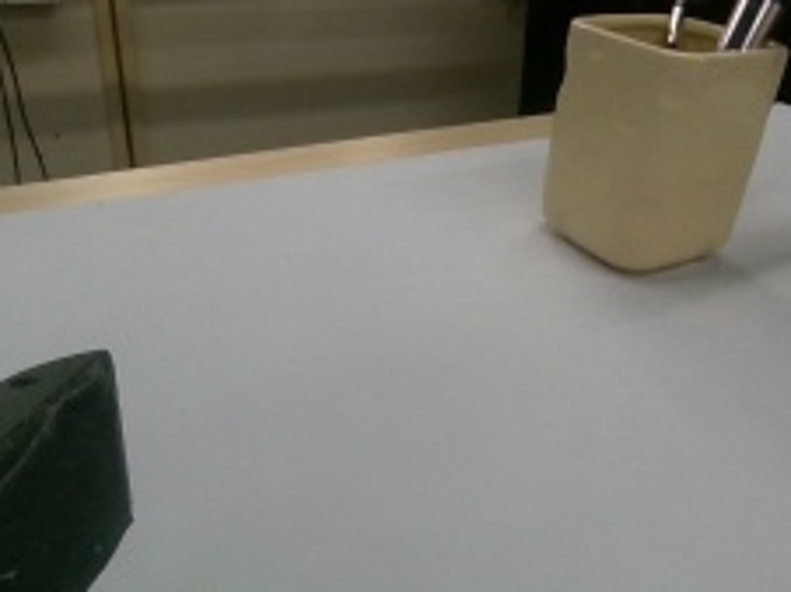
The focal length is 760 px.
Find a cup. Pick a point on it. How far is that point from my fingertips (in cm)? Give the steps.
Where the fingertips would meet: pixel (468, 380), depth ≈ 11.4 cm
Cup: pixel (663, 110), depth ≈ 33.2 cm
Forward = object depth - fingertip depth = 33.2 - 11.4 = 21.8 cm
Right of the fingertips ≈ 10.4 cm
Down from the fingertips ≈ -10.4 cm
Straight-line distance = √(forward² + right² + down²) = √(21.8² + 10.4² + (-10.4)²) = 26.3 cm
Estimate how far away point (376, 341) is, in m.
0.316
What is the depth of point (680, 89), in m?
0.326
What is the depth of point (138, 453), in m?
0.251
